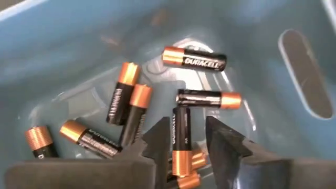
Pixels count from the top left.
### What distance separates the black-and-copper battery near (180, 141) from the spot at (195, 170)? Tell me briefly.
It comes to 0.030 m.

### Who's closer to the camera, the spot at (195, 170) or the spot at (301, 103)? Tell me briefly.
The spot at (301, 103).

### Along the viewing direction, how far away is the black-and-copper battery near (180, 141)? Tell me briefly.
It's about 0.121 m away.

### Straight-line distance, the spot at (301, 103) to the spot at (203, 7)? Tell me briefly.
Roughly 0.084 m.

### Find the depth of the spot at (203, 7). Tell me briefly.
I'd say 0.114 m.

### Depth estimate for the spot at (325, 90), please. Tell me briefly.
About 0.083 m from the camera.

